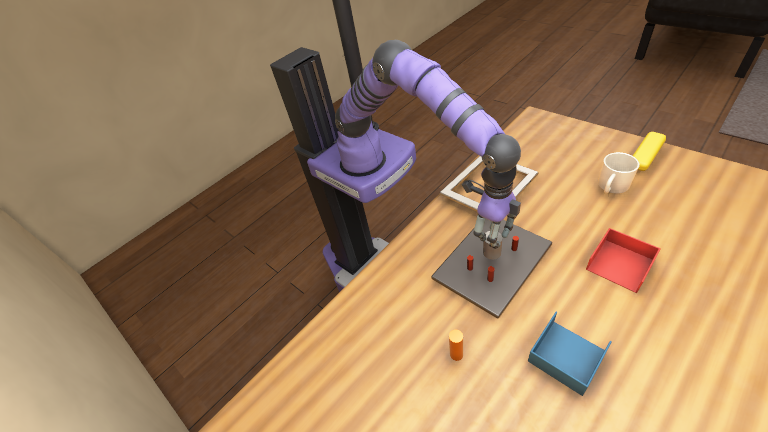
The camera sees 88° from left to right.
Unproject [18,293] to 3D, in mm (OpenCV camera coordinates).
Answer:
(-1220, 259, 1329)

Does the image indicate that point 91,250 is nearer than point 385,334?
No

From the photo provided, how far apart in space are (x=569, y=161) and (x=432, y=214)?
19.28 inches

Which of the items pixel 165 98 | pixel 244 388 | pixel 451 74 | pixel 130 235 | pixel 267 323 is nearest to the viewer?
pixel 244 388

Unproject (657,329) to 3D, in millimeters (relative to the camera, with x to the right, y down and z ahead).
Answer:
(605, 251, 880)

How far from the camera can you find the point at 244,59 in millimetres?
2817

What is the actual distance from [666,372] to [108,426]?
4.578 feet

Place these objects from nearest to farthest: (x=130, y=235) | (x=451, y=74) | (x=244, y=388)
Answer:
1. (x=244, y=388)
2. (x=130, y=235)
3. (x=451, y=74)

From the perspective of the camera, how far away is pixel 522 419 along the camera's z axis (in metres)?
0.797

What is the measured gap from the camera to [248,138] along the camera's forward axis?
310.2 cm

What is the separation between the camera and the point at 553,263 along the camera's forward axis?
40.74 inches

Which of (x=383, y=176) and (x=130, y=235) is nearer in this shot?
(x=383, y=176)

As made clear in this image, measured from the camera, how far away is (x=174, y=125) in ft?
8.661

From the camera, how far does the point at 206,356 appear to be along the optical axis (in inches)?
80.19

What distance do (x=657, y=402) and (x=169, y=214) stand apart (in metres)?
2.965

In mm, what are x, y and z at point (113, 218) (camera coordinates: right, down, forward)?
(-1759, 16, 2589)

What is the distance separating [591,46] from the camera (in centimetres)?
364.3

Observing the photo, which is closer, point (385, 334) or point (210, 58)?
point (385, 334)

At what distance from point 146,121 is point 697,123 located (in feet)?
11.931

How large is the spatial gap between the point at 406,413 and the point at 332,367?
0.658 feet

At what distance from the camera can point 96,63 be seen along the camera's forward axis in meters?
2.191

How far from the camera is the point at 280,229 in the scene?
259.3 centimetres

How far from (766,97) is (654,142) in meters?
2.460
